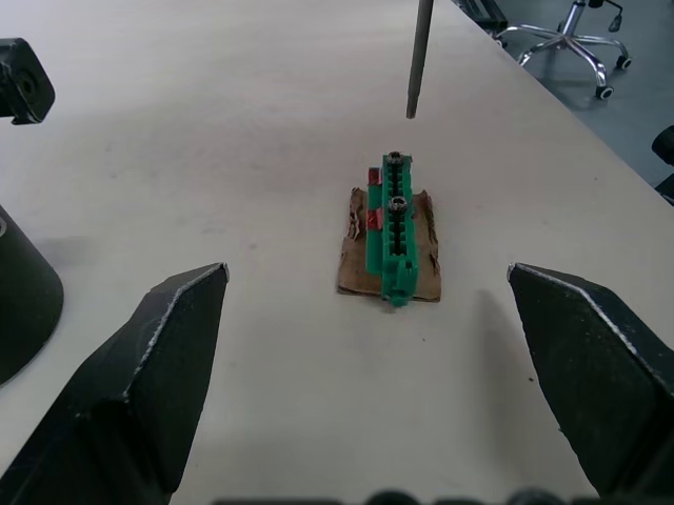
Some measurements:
Prompt: I want to know how far the small green screw block near (395, 238) is from the camera. A rough figure will do.
Response: 0.11 m

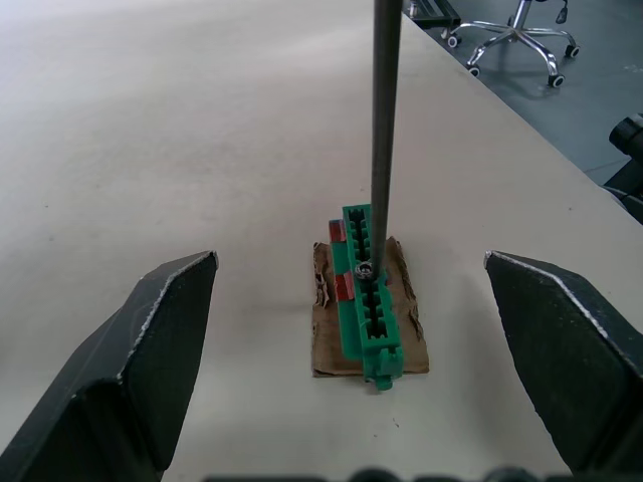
Prompt: I want to know how far the surface at (88, 152) is from the camera. A rough figure will do.
Response: 0.16 m

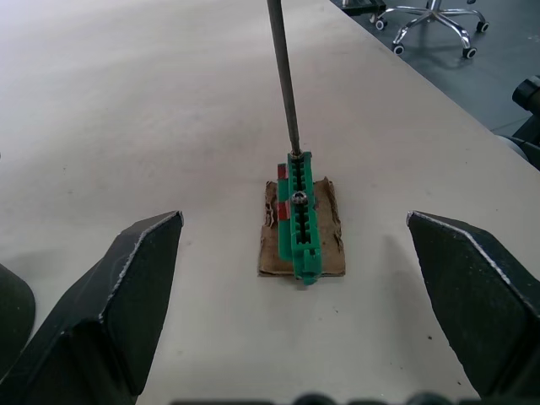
Prompt: I want to know how far the small green-brown block near (299, 223) is from the camera. A rough figure will do.
Response: 0.11 m

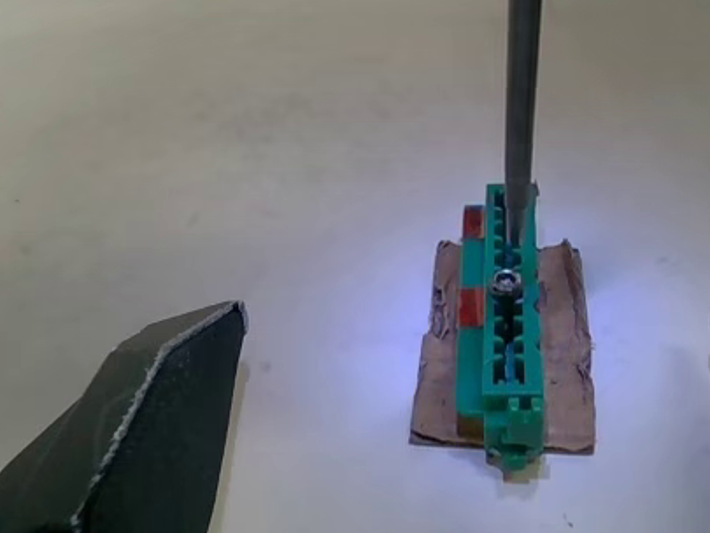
Prompt: I want to know how far the brownish scrap near (568, 363) is from the camera. A rough figure will do.
Response: 0.11 m

